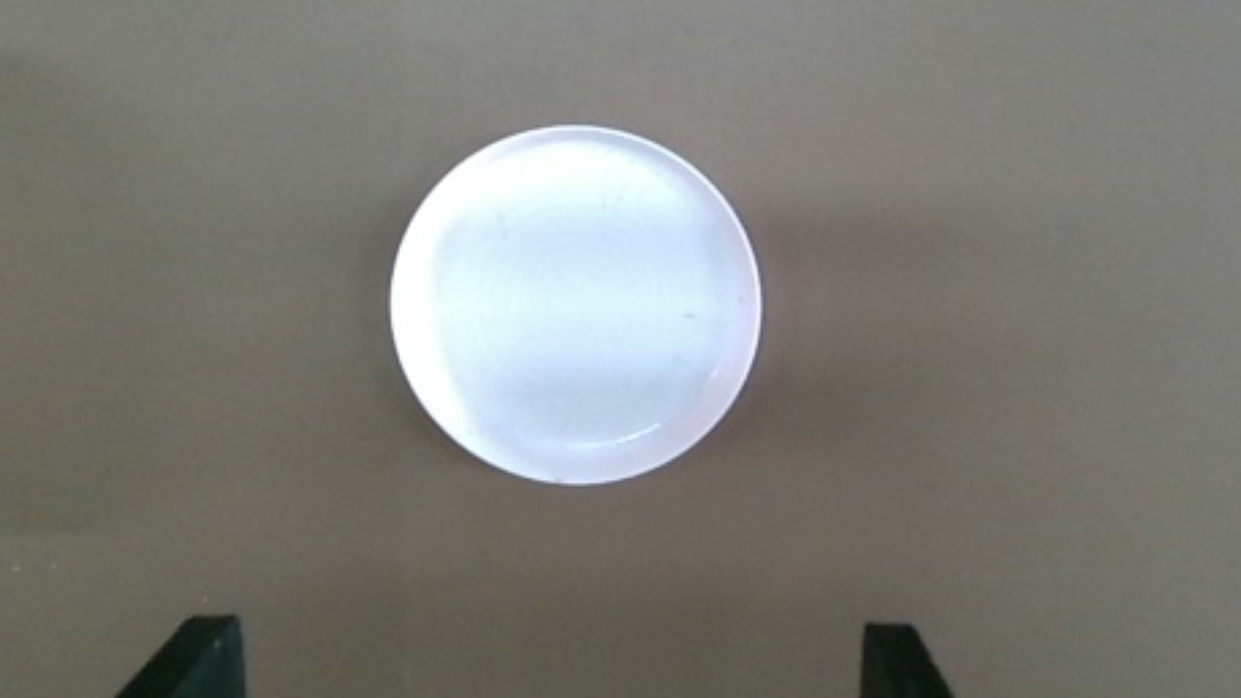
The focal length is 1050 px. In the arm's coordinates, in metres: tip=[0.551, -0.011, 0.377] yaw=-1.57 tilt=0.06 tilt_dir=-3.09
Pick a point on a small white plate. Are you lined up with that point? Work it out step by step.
Small white plate: pixel (577, 275)
Where the gripper would land: (602, 251)
Error right in the picture ≈ -0.014 m
Error up in the picture ≈ -0.012 m
Picture right, in the arm's axes = (cos(yaw), sin(yaw)) = (cos(-1.57), sin(-1.57)) = (0.001, -1.000)
Picture up, in the arm's axes = (-sin(yaw), cos(yaw)) = (1.000, 0.001)
Move = error right × picture right + error up × picture up = -0.014 × (0.001, -1.000) + (-0.012) × (1.000, 0.001) = (-0.012, 0.014) m
Target = tip + move = (0.551, -0.011) + (-0.012, 0.014) = (0.539, 0.003) m
Length of the move = √((-0.012)² + 0.014²) = 0.018 m
Lined up (within 0.02 m)? 0.018 < 0.02, so yes
